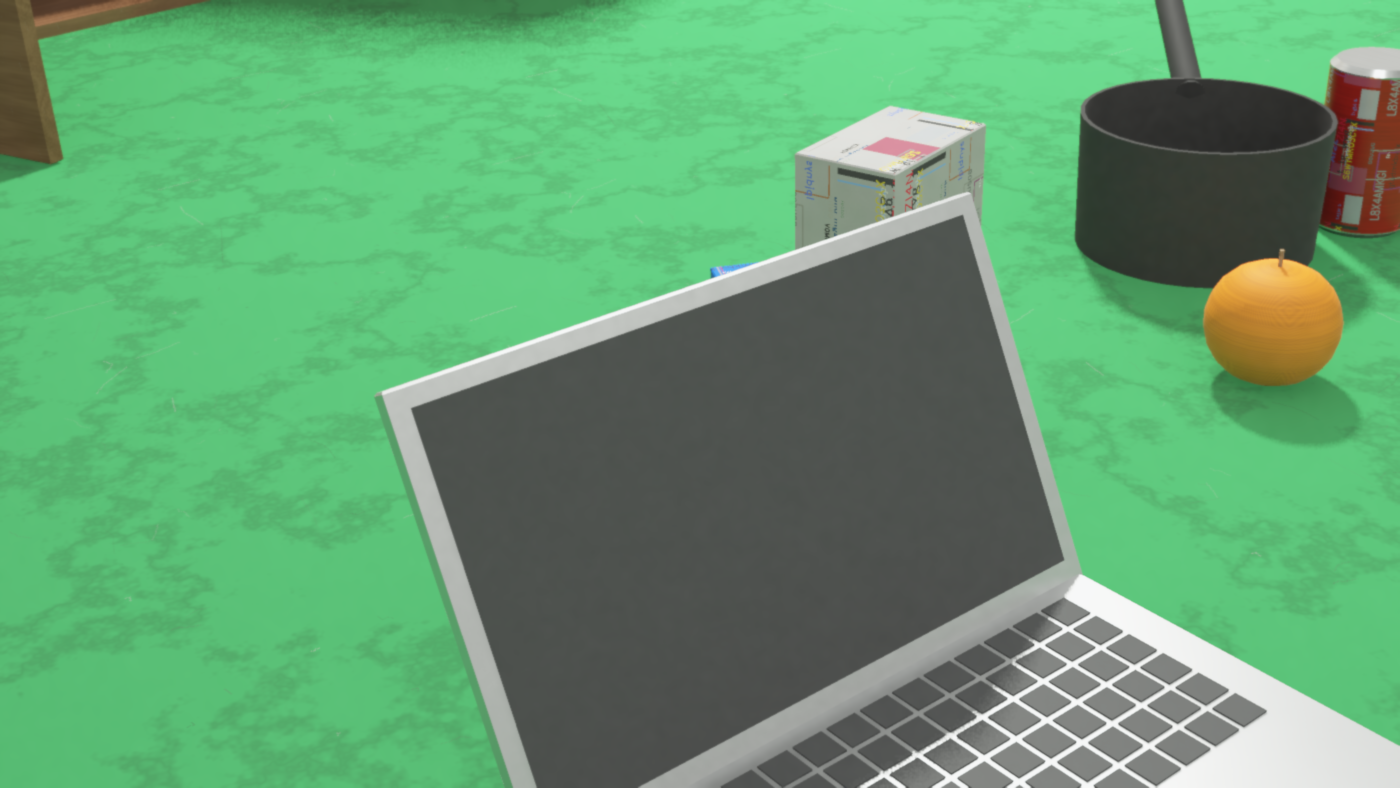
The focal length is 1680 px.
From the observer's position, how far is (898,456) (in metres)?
0.750

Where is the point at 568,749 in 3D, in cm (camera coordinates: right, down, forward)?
(-5.1, 13.7, 64.9)

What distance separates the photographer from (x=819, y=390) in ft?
2.391

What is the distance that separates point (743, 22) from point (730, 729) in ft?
3.942

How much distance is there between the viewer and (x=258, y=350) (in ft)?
3.558

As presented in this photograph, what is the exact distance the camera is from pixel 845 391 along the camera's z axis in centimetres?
73.6

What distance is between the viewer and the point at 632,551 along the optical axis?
67.2 cm

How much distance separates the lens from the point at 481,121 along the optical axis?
1.496 metres

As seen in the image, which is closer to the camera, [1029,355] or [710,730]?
[710,730]

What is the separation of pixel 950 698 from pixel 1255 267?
1.291 ft

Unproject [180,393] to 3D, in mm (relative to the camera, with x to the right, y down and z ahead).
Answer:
(-319, 0, 1033)

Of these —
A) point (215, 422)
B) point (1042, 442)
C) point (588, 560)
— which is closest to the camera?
point (588, 560)

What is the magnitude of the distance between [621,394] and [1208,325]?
18.01 inches

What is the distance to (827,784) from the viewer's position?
674mm

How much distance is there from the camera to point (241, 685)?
30.17 inches

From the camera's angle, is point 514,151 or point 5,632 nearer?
point 5,632

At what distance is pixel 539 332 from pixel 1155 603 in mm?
458

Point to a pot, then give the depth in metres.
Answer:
(1193, 192), 1.096 metres
